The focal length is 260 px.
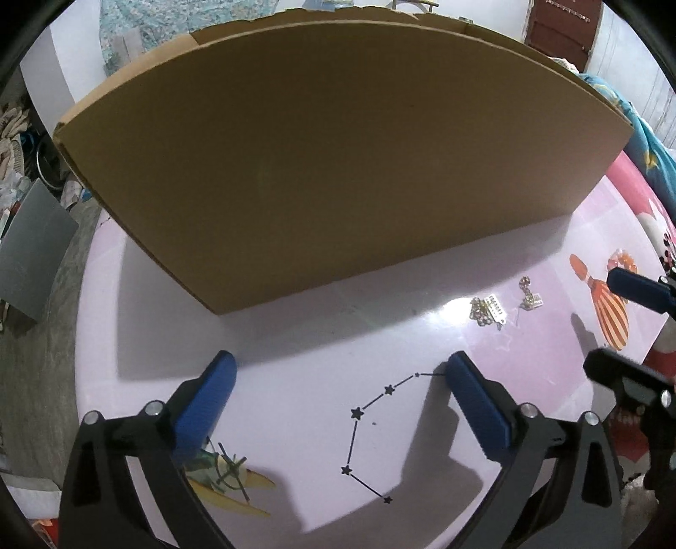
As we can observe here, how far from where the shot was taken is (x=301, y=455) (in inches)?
3.69

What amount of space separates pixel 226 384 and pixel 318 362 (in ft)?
0.137

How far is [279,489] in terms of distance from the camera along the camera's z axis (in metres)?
0.086

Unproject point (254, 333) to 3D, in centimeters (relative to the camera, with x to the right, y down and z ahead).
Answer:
(-4.0, 2.3, 11.7)

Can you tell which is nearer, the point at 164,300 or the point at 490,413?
the point at 490,413

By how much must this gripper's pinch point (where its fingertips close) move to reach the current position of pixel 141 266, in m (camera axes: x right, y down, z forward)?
(-0.127, -0.046, 0.003)

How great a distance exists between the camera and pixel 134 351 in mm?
110

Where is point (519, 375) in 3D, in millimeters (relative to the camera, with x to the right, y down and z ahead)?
(94, 47, 105)

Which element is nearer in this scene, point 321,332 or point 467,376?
point 467,376

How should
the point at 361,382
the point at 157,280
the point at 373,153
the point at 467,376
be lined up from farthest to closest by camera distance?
the point at 157,280 → the point at 361,382 → the point at 467,376 → the point at 373,153

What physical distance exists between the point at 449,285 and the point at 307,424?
3.81 inches

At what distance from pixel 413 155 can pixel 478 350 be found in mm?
96

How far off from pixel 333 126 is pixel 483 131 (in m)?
0.048

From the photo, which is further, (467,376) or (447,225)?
(447,225)

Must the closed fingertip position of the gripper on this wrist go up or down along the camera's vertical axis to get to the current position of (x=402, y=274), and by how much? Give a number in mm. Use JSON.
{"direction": "up", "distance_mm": 40}

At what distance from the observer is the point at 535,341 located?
0.112 m

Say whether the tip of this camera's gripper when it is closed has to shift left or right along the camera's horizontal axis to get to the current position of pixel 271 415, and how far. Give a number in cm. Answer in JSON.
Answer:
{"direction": "left", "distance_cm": 2.9}

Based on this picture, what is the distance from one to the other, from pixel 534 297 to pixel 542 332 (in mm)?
22

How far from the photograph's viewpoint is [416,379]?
10.8 centimetres

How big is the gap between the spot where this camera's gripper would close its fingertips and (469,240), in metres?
0.097

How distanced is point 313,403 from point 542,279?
0.504ft

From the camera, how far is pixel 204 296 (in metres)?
0.099

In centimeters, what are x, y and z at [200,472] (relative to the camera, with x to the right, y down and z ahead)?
(-6.5, 8.9, 8.5)

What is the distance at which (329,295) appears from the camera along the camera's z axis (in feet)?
0.411

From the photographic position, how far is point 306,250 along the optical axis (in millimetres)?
94

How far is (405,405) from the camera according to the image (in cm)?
10.3

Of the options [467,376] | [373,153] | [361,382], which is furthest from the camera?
[361,382]
